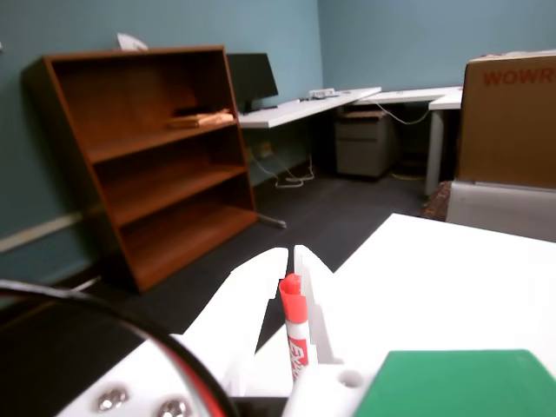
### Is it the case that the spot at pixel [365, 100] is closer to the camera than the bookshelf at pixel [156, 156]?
nope

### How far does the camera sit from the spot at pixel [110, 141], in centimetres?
141.4

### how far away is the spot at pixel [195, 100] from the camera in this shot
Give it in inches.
67.2

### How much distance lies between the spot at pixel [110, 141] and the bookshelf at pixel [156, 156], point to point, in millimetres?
234

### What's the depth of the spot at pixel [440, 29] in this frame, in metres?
1.909

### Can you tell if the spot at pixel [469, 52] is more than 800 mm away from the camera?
yep

